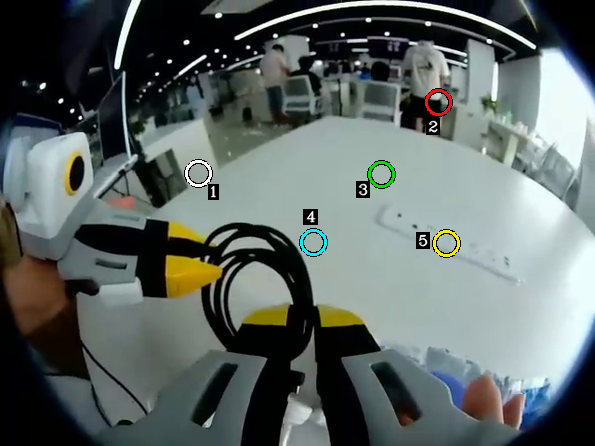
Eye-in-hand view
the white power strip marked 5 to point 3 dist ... 22.1 centimeters.
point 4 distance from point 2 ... 245.7 centimeters.
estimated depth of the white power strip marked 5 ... 24.6 centimeters.
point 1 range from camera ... 171.2 centimeters.
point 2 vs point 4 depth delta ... 128.8 centimeters.
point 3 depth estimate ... 41.0 centimeters.
